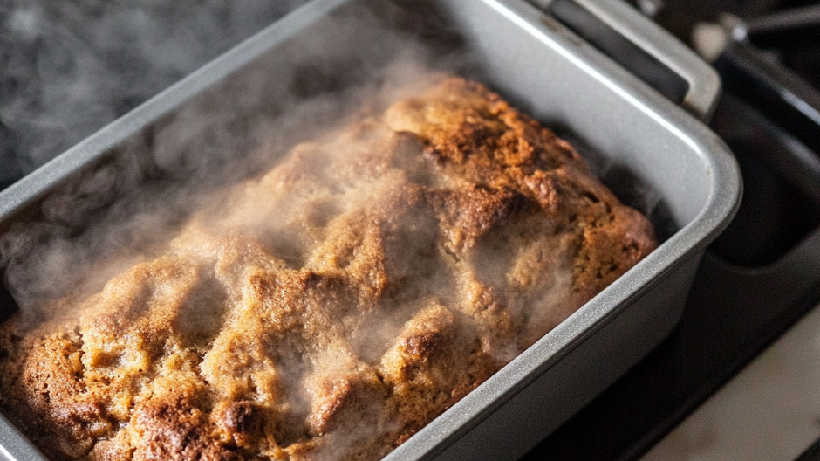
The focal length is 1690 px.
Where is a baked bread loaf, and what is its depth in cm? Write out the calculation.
Location: (313, 319)
Endpoints: (55, 459), (587, 168)
Apparent size = √((587 − 55)² + (459 − 168)²) = 606 px
True size ≈ 19.3 cm
Depth = focal length × true size ÷ apparent size = 1690 × 19.3 ÷ 606 = 53.8 cm
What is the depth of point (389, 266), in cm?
54.6
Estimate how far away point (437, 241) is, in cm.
55.9
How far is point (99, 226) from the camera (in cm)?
56.8
